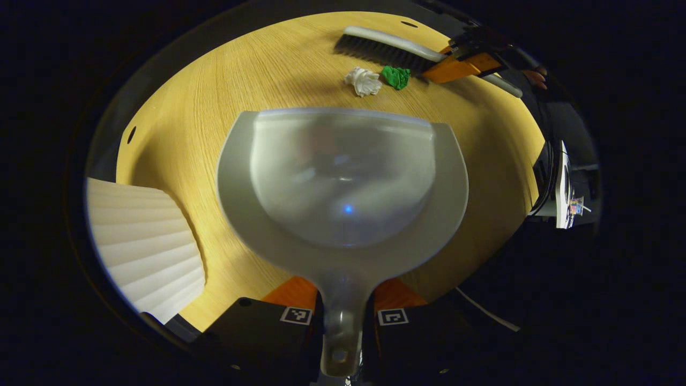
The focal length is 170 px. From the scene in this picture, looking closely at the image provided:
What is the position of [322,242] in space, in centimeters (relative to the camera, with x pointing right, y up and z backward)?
(-1.6, -4.3, -13.6)

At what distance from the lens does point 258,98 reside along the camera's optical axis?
0.143 meters

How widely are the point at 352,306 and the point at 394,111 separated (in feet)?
0.657

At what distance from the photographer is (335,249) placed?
0.133 m

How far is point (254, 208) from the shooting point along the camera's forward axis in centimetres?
12.6

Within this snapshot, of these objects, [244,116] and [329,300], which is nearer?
[329,300]

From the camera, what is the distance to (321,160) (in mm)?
141

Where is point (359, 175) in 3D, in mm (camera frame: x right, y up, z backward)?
(15, 19, -144)

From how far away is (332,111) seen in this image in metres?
0.129

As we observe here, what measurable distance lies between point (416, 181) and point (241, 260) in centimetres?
19.6

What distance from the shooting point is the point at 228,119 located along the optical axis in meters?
0.141

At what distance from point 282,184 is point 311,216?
0.129 ft

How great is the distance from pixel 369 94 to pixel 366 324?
0.216 meters

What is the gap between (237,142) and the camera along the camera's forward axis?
0.118 meters

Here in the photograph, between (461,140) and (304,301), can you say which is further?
(461,140)

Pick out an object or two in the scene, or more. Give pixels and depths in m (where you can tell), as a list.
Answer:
- white ribbed garbage bin (142,244)
- crumpled white paper ball (363,81): 0.138 m
- broom (383,48)
- grey dustpan (343,177): 0.143 m
- green paper wad (396,76): 0.139 m
- wooden desktop (203,123)

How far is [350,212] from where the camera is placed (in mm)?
141

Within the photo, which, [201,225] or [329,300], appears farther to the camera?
[201,225]
